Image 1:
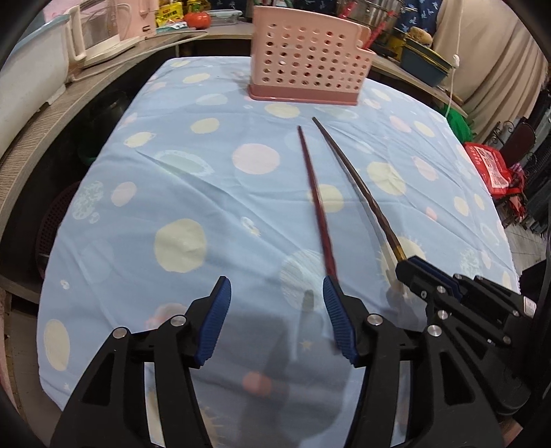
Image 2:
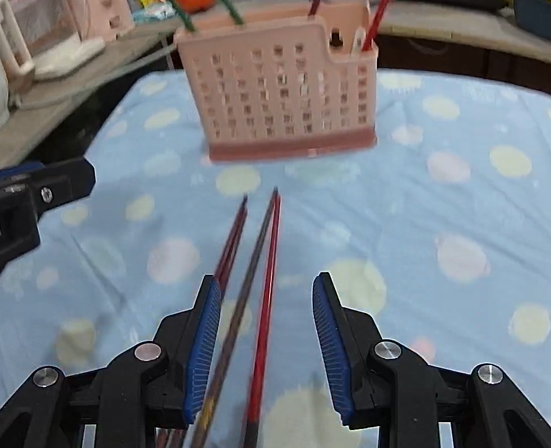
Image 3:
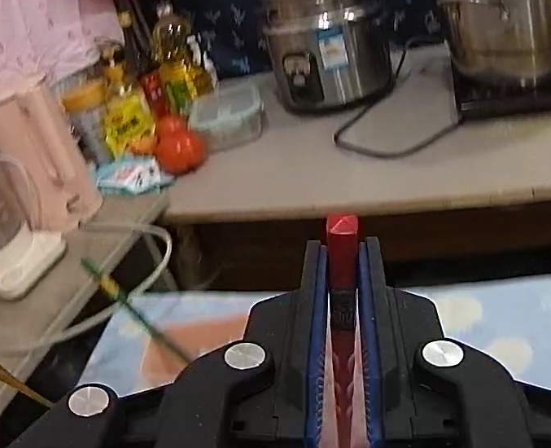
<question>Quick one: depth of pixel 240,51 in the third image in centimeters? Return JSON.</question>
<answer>{"answer_cm": 130.4}</answer>
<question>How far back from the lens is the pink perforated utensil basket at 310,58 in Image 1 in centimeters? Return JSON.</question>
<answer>{"answer_cm": 22.3}</answer>
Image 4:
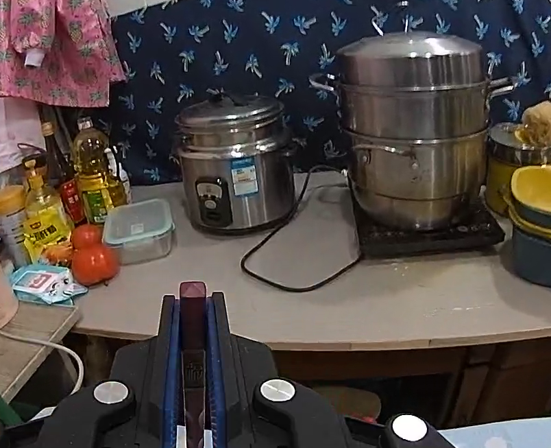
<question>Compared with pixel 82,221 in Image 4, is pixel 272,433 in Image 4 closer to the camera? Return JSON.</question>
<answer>{"answer": true}</answer>
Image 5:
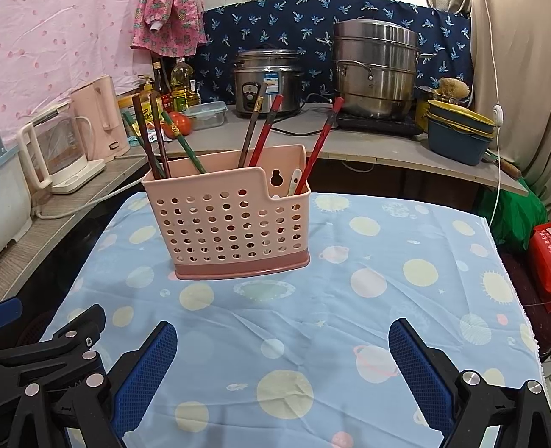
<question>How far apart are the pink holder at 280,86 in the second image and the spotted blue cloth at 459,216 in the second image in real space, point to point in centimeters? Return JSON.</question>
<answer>{"answer_cm": 20.0}</answer>
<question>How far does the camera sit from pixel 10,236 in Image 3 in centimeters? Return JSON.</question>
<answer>{"answer_cm": 69.0}</answer>
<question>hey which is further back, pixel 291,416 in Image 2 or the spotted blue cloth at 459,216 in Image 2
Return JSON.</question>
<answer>{"answer": "spotted blue cloth at 459,216 in Image 2"}</answer>
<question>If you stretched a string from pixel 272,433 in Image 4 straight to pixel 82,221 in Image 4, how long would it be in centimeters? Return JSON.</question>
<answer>{"answer_cm": 101.1}</answer>
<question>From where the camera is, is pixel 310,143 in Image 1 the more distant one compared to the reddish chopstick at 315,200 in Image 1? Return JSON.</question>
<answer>{"answer": true}</answer>
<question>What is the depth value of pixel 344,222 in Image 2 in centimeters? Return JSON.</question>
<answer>{"answer_cm": 29.2}</answer>
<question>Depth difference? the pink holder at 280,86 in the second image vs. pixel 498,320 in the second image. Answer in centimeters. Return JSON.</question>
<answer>{"answer_cm": 9.3}</answer>
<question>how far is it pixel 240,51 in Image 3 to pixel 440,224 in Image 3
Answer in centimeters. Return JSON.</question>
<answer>{"answer_cm": 79.4}</answer>
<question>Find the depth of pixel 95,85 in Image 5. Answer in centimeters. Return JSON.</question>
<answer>{"answer_cm": 48.6}</answer>
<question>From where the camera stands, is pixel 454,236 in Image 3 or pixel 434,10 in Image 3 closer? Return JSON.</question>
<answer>{"answer": "pixel 454,236 in Image 3"}</answer>
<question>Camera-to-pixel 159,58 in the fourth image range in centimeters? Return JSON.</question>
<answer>{"answer_cm": 101.7}</answer>
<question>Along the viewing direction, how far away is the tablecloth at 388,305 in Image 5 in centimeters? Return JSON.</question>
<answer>{"answer_cm": 27.6}</answer>
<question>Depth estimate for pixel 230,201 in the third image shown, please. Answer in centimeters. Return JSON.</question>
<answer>{"answer_cm": 79.3}</answer>
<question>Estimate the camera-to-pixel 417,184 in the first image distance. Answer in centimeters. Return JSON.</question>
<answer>{"answer_cm": 22.4}</answer>
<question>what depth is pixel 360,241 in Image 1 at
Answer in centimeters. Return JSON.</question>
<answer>{"answer_cm": 17.4}</answer>
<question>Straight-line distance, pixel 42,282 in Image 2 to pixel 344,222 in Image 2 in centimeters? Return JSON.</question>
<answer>{"answer_cm": 29.8}</answer>
